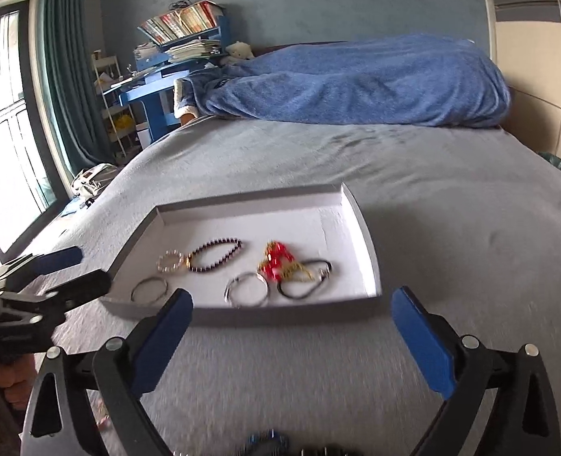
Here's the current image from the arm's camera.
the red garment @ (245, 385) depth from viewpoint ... not in frame
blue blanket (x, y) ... (357, 82)
